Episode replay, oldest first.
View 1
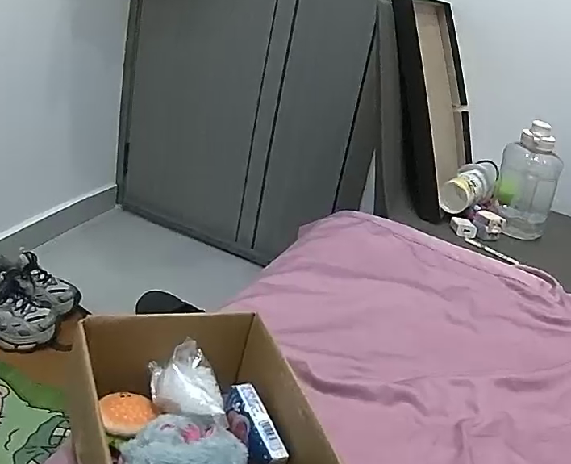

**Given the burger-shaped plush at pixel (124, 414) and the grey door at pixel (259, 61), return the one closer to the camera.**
the burger-shaped plush

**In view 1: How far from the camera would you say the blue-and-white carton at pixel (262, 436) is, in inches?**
17.5 inches

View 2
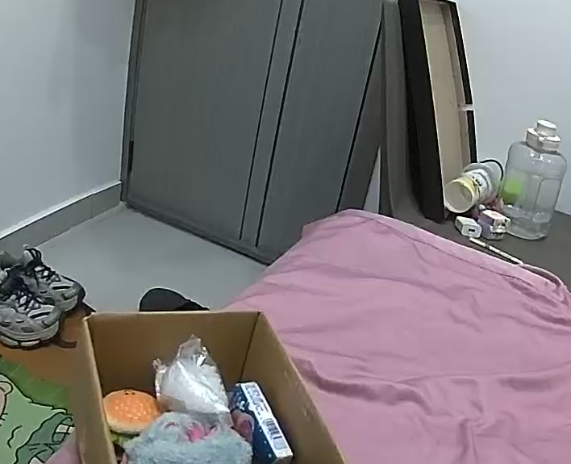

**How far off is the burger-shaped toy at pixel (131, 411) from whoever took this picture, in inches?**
17.6 inches

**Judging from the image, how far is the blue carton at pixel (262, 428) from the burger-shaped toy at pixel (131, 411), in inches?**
4.2 inches

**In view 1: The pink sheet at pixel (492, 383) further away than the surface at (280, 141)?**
no

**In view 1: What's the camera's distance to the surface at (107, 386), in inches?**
19.2 inches

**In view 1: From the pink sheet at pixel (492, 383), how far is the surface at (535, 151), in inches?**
24.2 inches

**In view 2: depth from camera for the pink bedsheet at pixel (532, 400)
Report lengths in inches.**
24.1 inches

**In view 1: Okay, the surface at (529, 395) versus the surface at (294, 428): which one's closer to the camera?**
the surface at (294, 428)

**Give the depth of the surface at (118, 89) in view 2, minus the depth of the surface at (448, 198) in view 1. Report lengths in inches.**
24.3 inches

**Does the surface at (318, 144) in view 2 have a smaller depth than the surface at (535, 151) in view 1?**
no

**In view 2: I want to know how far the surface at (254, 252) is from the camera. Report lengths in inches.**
68.9 inches

